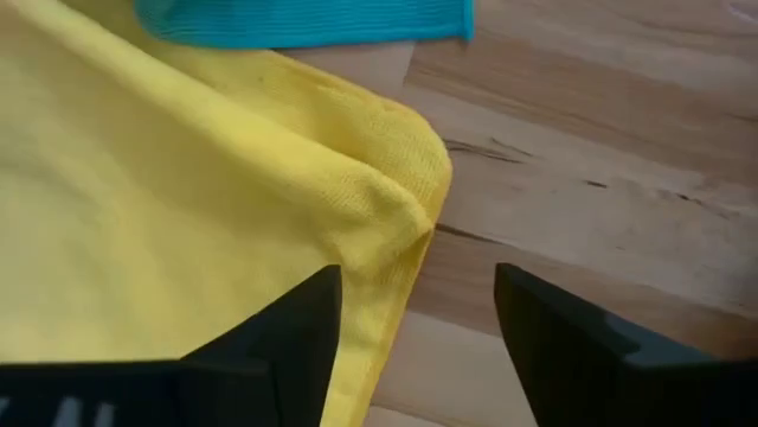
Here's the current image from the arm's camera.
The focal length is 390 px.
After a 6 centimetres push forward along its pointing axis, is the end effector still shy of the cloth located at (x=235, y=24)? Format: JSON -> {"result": true}
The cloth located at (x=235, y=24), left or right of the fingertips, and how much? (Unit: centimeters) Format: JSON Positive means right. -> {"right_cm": -7.7}
